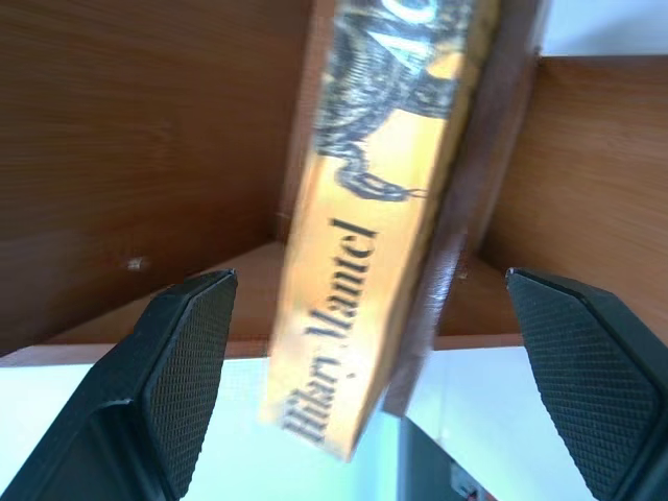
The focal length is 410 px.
* **the spot at (382, 230) vs the spot at (240, 19) nearer:** spot at (382, 230)
* **estimated depth of the spot at (171, 362) (millimeters):** 67
* **depth to the spot at (611, 163) (millimeters):** 276
* **spatial distance the spot at (611, 163) to the spot at (351, 148) (millimeters):** 260
* **the spot at (201, 421) distance from viewpoint (millimeters):** 80
* **the spot at (615, 166) vs the spot at (351, 148) nearer:** spot at (351, 148)
* **point-to-point distance the spot at (382, 230)–the spot at (171, 362) (millimeters):** 53
